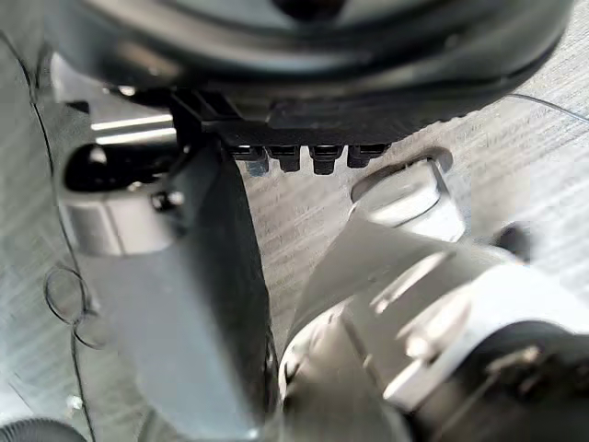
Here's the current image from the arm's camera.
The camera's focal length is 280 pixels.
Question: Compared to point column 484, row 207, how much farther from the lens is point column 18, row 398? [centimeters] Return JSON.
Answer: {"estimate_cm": 38}

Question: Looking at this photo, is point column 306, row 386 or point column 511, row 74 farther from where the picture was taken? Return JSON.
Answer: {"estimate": "point column 306, row 386"}

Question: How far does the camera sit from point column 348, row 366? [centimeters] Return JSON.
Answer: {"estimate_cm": 8}

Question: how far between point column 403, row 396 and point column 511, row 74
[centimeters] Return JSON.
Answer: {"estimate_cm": 8}

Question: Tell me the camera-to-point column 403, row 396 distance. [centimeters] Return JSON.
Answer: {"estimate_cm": 7}

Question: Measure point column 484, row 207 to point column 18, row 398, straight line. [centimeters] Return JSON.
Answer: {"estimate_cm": 167}

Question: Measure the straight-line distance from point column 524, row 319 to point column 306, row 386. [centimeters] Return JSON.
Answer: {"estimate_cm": 7}

